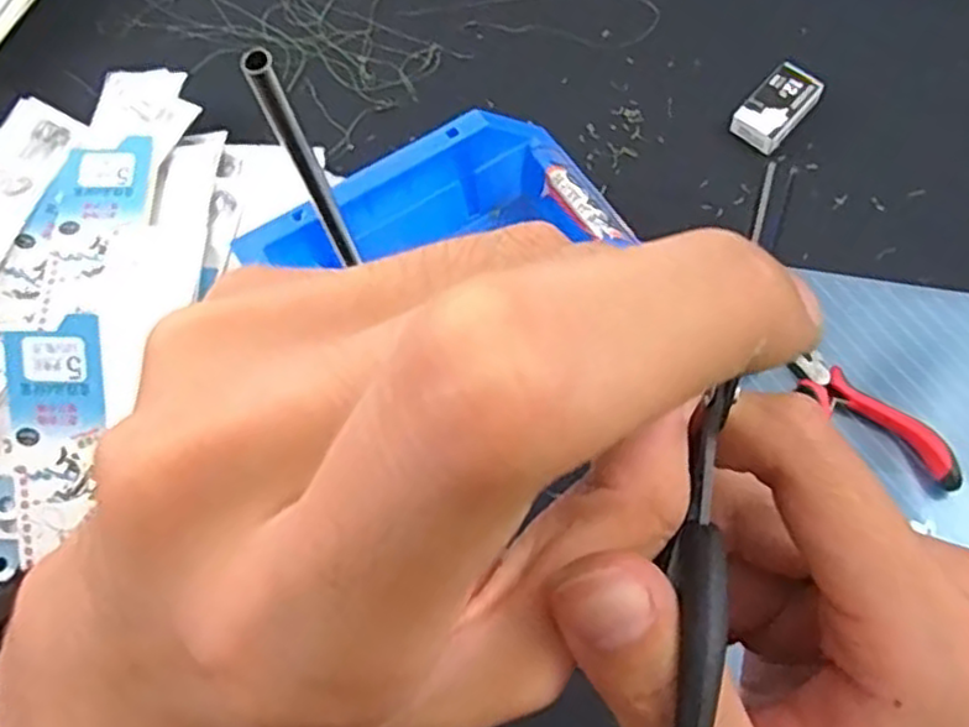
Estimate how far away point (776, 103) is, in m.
0.52
